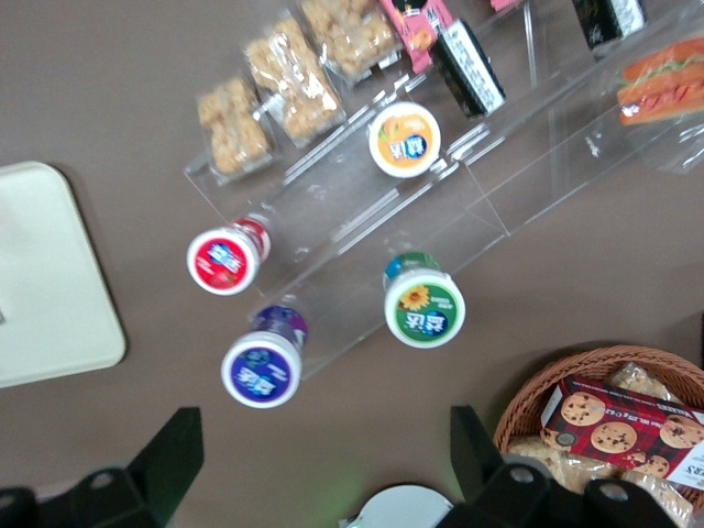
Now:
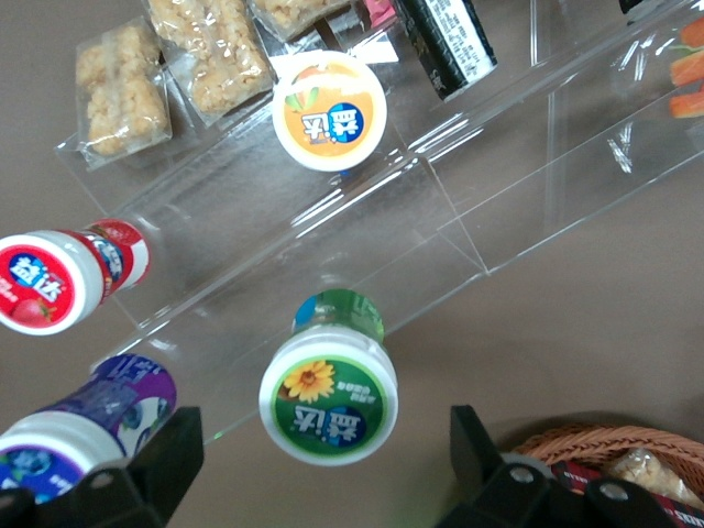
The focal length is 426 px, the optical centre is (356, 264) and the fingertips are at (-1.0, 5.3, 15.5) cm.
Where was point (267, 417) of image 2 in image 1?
[391, 321]
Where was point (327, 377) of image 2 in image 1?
[425, 295]
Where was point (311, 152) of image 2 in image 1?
[395, 166]
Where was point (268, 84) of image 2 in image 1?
[341, 115]
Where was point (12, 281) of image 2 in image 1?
[211, 261]
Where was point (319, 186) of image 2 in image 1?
[386, 184]
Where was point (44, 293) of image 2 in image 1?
[230, 267]
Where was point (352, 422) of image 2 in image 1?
[440, 320]
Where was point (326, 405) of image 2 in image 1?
[425, 311]
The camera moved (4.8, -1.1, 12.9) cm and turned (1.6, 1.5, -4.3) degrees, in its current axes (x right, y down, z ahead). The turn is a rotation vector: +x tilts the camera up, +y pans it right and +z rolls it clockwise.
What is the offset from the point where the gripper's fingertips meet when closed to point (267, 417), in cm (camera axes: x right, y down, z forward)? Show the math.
Match in image 1: (391, 321)
Lens distortion: small
With the camera's turn undone = (391, 321) rotated by (-1.6, -1.5, 4.3) degrees = (375, 335)
Shift in x = 375 - 267 = 108 px
Pixels from centre = 375 - 356 = 19 px
Depth = (focal length · move right - pixels from centre · move ahead) / shift = (426 · 4.8 - 19 · 12.9) / 108 = (2044.8 - 245.1) / 108 = 1799.7 / 108 = 16.7 cm
Right of the camera = (x - centre x) · depth / focal length = (267 - 356) · 16.7 / 426 = -3.5 cm
Down from the camera = (y - centre y) · depth / focal length = (417 - 264) · 16.7 / 426 = 6.0 cm
From the fingertips = (right, down, depth) - fingertips = (-3.5, 6.0, 16.7) - (-1.0, 5.3, 15.5) = (-2.5, 0.7, 1.2) cm
Would closing now pinch that exact spot? maybe
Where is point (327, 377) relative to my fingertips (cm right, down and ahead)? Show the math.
Match in image 1: (425, 295)
Lens distortion: small
With the camera's turn undone = (425, 295) rotated by (-1.6, -1.5, 4.3) degrees = (411, 312)
Shift in x = 411 - 327 = 84 px
Pixels from centre = 411 - 356 = 55 px
Depth = (focal length · move right - pixels from centre · move ahead) / shift = (426 · 4.8 - 55 · 12.9) / 84 = (2044.8 - 709.5) / 84 = 1335.3 / 84 = 15.9 cm
Right of the camera = (x - centre x) · depth / focal length = (327 - 356) · 15.9 / 426 = -1.1 cm
Down from the camera = (y - centre y) · depth / focal length = (377 - 264) · 15.9 / 426 = 4.2 cm
From the fingertips = (right, down, depth) - fingertips = (-1.1, 4.2, 15.9) - (-1.0, 5.3, 15.5) = (-0.1, -1.1, 0.4) cm
Would closing now pinch that exact spot? maybe
